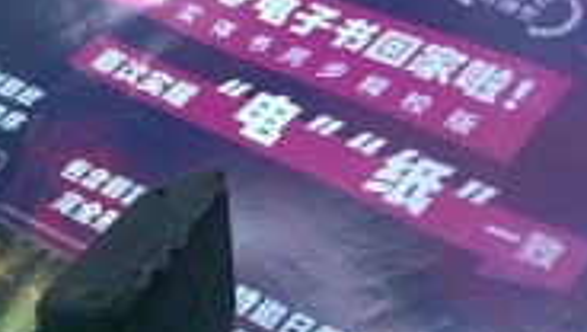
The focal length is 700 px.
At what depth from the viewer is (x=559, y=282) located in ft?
0.342

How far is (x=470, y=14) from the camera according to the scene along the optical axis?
141 millimetres

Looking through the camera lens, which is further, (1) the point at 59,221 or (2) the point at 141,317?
(1) the point at 59,221

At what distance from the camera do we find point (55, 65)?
0.517 feet

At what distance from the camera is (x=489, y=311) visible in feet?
0.343

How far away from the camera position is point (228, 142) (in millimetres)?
137

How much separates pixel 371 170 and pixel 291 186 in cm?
1.5

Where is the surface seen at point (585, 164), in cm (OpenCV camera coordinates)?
(5.1, 0.0, 11.5)

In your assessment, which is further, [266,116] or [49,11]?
[49,11]

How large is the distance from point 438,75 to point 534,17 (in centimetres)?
2.5

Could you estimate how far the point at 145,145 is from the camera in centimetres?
14.0

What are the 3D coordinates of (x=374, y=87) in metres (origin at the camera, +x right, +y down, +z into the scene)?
(0.016, -0.015, 0.136)

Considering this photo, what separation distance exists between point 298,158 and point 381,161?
0.051 feet

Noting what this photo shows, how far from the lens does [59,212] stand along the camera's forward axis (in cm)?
13.6

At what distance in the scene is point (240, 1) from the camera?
0.517 feet

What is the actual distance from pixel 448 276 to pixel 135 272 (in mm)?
56

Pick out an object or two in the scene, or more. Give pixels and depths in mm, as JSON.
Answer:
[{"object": "magazine", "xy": [368, 110], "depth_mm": 133}]

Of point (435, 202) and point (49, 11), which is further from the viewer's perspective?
point (49, 11)
